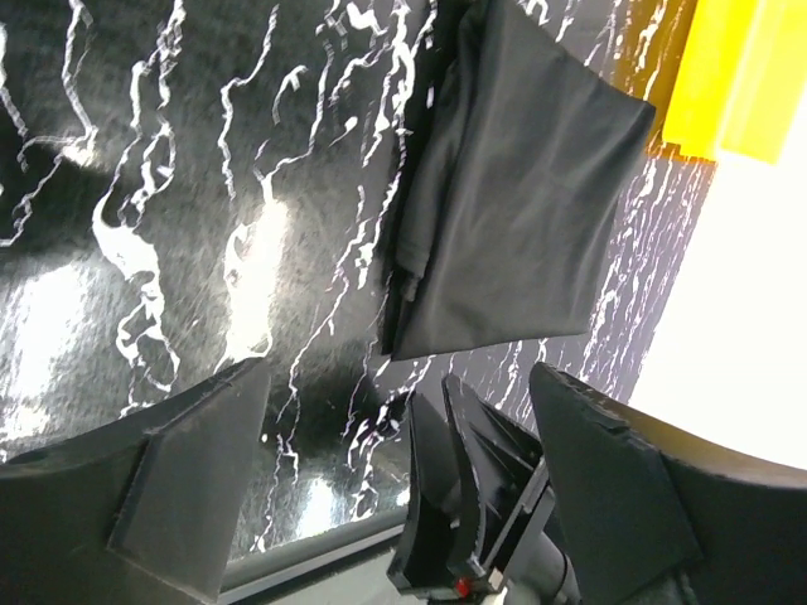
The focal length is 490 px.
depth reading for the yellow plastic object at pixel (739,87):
68.6 cm.
